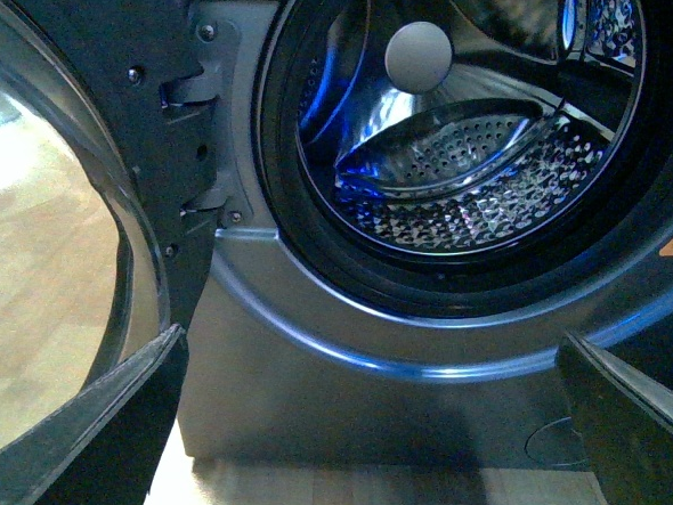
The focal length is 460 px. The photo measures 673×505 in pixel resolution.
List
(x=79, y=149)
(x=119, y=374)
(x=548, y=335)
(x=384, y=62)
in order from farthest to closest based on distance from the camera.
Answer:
(x=384, y=62), (x=548, y=335), (x=79, y=149), (x=119, y=374)

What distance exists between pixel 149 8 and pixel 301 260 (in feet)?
0.794

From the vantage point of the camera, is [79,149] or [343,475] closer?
[79,149]

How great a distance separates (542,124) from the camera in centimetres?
78.4

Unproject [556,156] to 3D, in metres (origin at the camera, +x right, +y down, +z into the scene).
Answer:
(0.329, -0.144, 0.689)

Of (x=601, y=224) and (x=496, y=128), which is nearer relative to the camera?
(x=601, y=224)

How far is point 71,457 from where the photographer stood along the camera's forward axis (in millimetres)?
62

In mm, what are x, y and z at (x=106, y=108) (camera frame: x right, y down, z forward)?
(-121, -75, 236)

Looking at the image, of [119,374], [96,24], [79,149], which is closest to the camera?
[119,374]

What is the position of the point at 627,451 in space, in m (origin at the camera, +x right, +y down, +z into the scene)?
(0.051, 0.035, 0.079)

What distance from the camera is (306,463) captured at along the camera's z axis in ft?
2.032

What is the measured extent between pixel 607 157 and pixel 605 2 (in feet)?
1.133

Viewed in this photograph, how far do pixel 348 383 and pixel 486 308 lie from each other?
172mm

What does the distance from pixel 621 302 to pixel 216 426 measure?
47.5 cm

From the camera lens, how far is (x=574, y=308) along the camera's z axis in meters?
0.456

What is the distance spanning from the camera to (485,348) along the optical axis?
487 millimetres

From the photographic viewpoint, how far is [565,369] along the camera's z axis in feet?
0.319

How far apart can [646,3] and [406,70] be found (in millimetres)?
416

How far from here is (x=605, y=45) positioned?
664mm

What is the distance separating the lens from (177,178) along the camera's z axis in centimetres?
30.4

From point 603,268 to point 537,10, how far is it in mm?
463

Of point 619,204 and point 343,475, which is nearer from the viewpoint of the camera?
point 619,204

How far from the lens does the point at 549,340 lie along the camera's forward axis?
48.1 cm
